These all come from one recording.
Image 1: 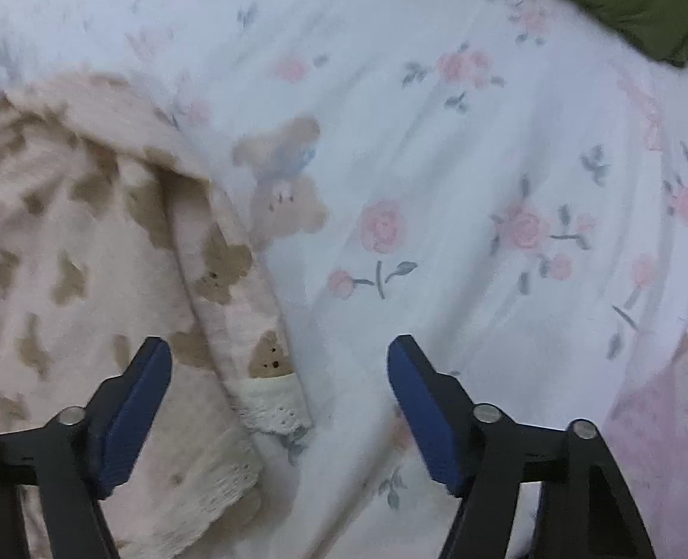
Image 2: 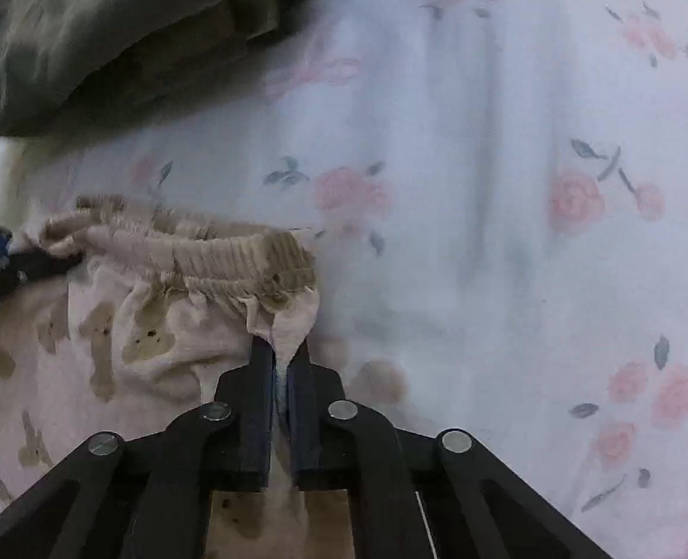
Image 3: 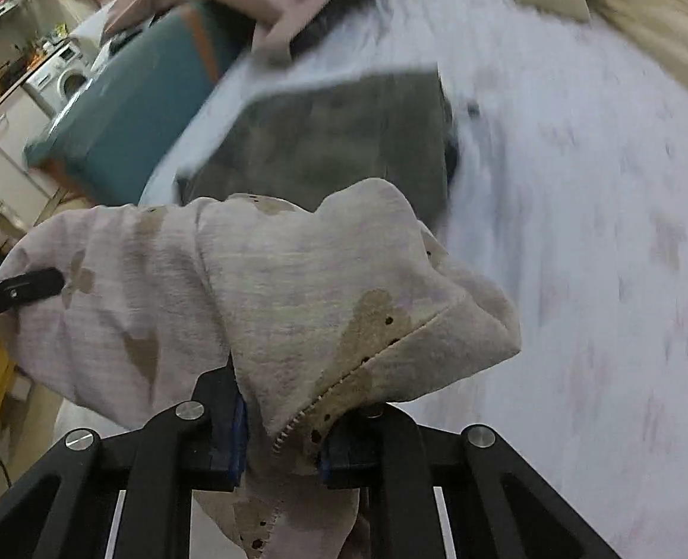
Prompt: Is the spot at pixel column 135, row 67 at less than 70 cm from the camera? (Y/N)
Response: Y.

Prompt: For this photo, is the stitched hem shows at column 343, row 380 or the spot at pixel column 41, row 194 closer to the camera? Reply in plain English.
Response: Closer: the stitched hem shows at column 343, row 380

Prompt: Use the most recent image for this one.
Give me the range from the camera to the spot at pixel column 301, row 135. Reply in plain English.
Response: I'd estimate 36.0 cm.

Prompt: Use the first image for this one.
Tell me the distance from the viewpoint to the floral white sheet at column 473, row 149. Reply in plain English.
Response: Its depth is about 15.6 cm.

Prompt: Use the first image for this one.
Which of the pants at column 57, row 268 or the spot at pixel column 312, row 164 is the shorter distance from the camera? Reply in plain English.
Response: The spot at pixel column 312, row 164 is closer to the camera.

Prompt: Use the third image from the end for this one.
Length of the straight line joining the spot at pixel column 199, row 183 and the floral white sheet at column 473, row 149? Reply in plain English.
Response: I get 13.6 cm.

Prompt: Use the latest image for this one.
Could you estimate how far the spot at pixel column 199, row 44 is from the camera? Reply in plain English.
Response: I'd estimate 62.3 cm.

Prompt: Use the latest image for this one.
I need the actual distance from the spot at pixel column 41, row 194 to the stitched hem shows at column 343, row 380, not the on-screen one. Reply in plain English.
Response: Somewhere around 270.1 cm.

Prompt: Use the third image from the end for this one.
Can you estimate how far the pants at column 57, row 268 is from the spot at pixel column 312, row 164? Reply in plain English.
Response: Somewhere around 18.8 cm.

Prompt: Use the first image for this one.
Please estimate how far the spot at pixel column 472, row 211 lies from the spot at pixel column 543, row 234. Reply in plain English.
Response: Around 3.6 cm.

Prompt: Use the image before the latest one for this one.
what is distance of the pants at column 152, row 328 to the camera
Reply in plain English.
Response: About 11.6 cm.

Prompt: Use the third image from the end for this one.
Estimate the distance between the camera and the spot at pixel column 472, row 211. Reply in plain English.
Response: 15.3 cm from the camera.

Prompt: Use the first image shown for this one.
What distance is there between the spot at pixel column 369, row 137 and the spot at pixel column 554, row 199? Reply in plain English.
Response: Around 9.5 cm, point to point.

